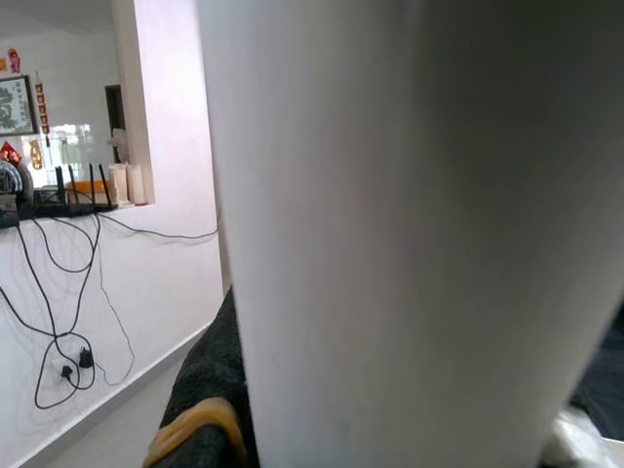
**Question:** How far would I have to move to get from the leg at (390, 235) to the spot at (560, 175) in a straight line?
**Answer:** Roughly 0.9 inches.

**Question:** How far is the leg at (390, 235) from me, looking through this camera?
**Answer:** Roughly 2.1 inches.

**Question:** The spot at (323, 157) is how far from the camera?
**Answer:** Roughly 2.0 inches.

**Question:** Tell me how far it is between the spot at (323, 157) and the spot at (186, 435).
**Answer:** Roughly 1.7 inches.

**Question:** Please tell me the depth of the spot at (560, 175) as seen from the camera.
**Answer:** Roughly 1.9 inches.

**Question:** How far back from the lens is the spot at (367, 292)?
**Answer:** Roughly 2.2 inches.

